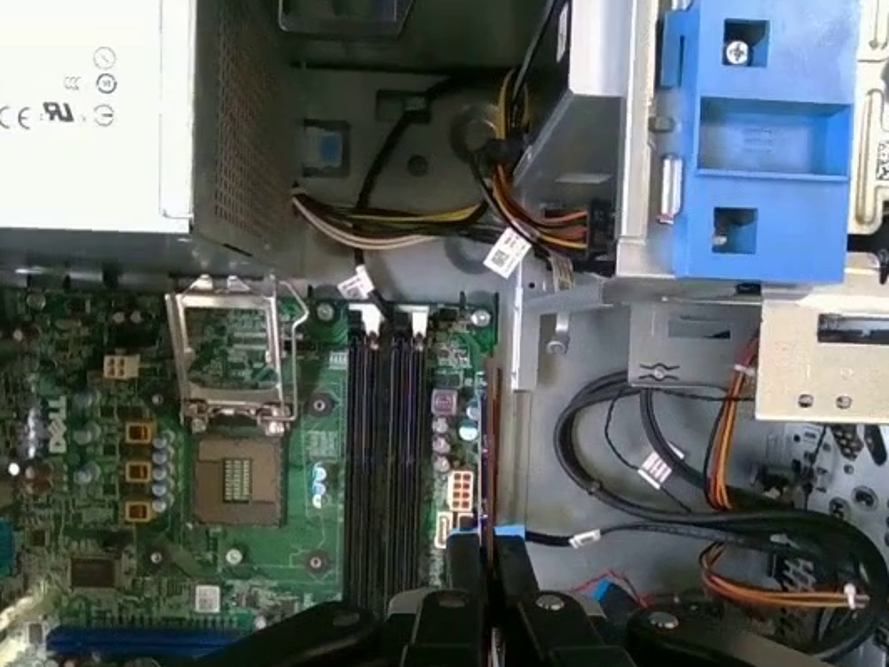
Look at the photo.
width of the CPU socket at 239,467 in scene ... 0.04 m
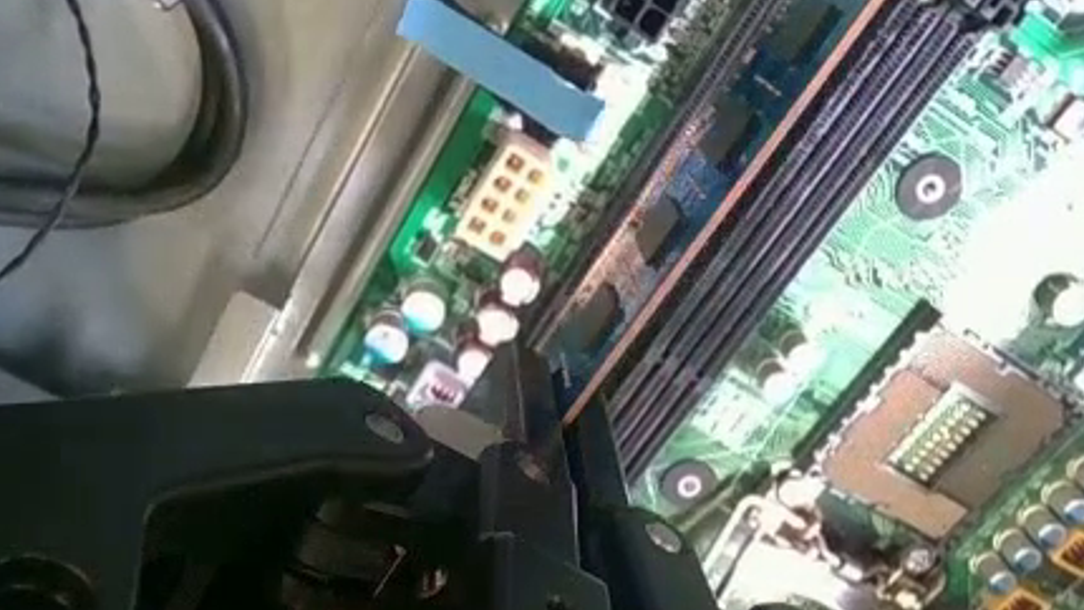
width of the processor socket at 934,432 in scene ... 0.04 m
